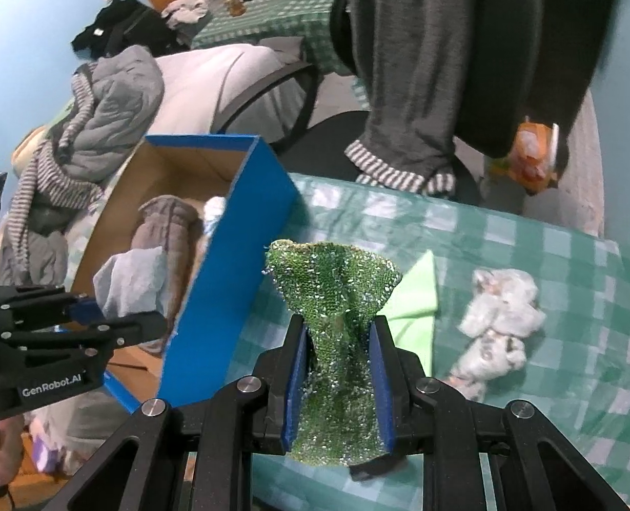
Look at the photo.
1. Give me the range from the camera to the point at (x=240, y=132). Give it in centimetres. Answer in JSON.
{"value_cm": 110.6}
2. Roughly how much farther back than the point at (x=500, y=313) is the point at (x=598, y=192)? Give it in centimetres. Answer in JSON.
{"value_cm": 29.1}
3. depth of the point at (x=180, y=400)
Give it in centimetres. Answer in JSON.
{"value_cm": 27.1}
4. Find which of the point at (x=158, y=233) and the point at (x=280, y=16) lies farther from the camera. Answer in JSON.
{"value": "point at (x=280, y=16)"}
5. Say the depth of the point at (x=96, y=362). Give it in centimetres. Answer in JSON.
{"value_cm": 11.7}
